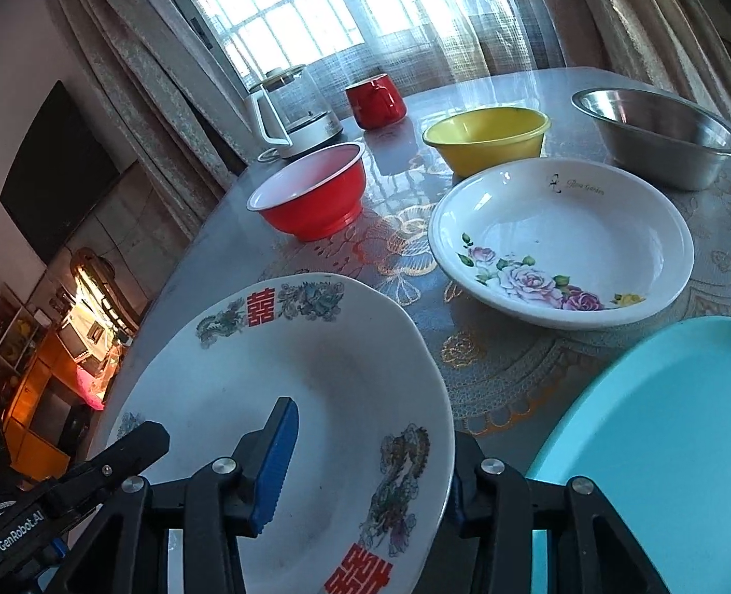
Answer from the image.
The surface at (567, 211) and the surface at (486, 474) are 17.7 centimeters apart.
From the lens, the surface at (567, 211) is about 17.3 centimeters away.
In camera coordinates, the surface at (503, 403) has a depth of 11.8 centimeters.
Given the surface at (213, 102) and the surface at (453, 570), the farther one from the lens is the surface at (213, 102).
